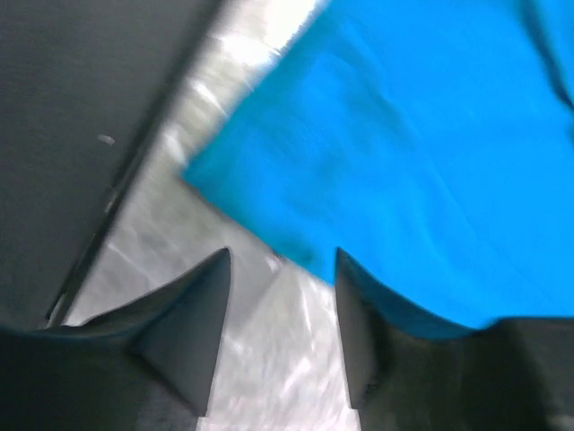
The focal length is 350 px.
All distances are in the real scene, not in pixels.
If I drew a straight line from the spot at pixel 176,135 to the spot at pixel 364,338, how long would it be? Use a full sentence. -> distance from the spot at pixel 176,135 to the spot at pixel 364,338 is roughly 3.9 inches
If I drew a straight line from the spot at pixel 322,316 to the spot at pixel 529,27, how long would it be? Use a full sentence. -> distance from the spot at pixel 322,316 to the spot at pixel 529,27 is roughly 6.9 inches
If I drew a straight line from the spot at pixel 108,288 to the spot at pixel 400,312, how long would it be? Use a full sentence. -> distance from the spot at pixel 108,288 to the spot at pixel 400,312 is roughly 5.0 inches
